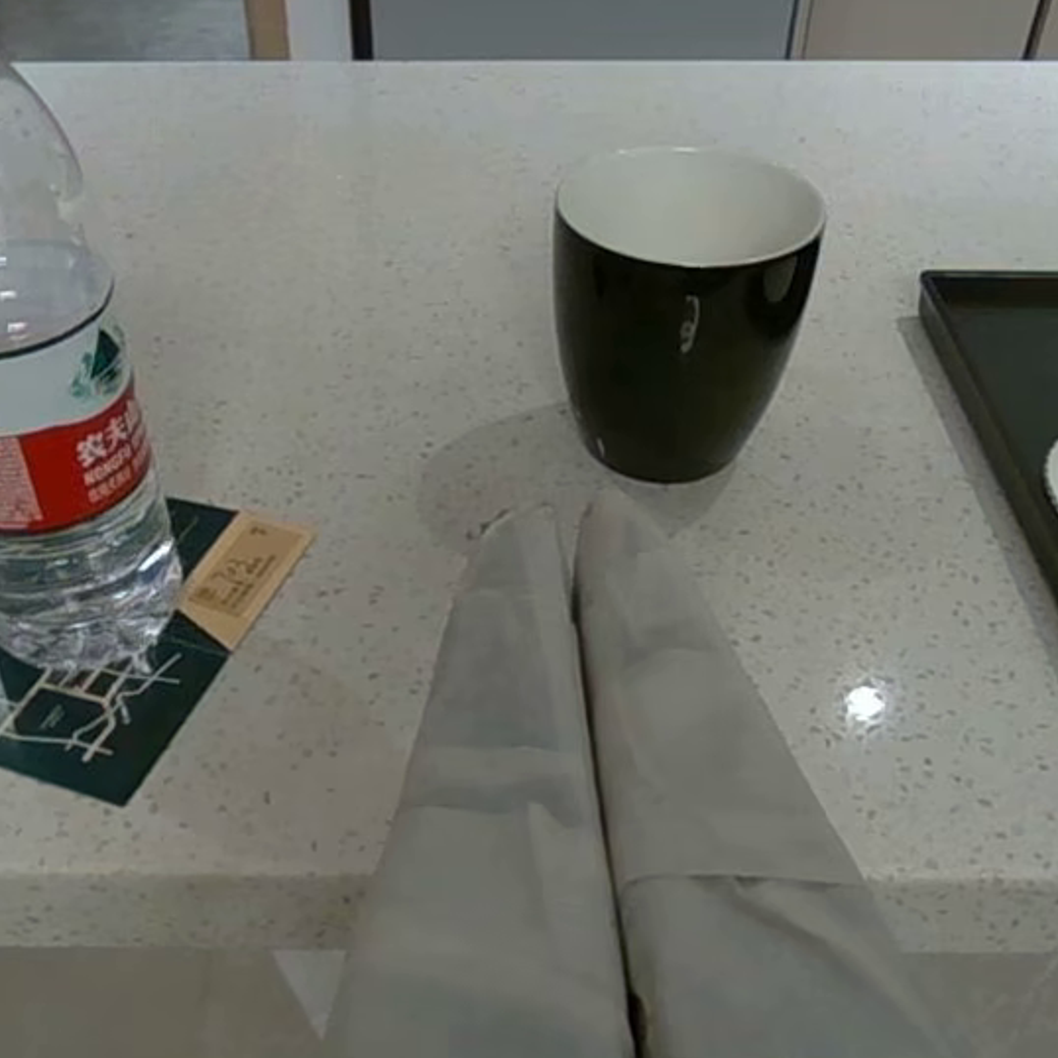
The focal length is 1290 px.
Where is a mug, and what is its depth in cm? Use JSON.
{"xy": [689, 223], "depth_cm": 46.9}
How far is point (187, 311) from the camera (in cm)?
56.2
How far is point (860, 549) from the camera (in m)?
0.444
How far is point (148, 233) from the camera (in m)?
0.616
